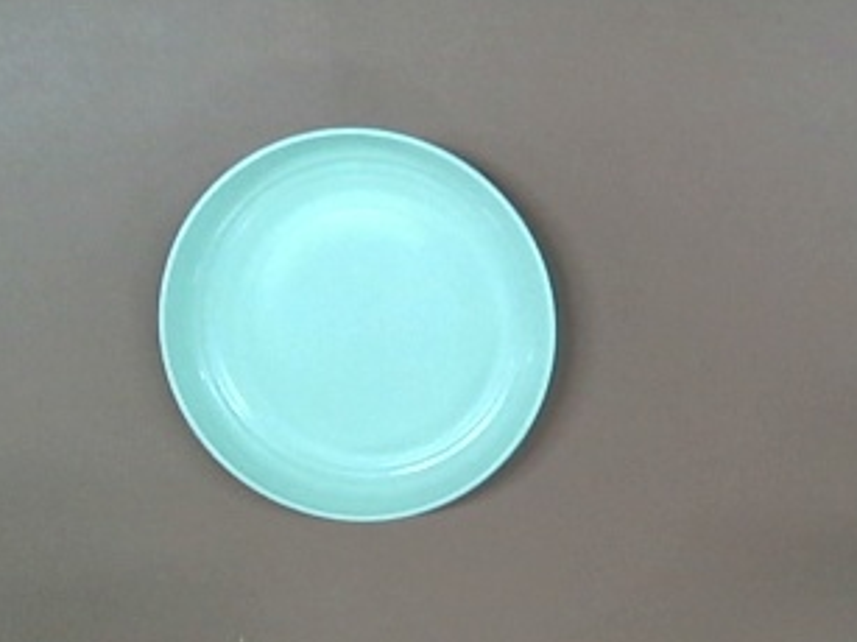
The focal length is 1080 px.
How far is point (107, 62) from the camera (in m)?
0.544
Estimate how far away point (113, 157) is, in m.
0.552
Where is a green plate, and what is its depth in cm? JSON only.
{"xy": [358, 322], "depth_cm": 56.0}
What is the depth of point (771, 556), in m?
0.581
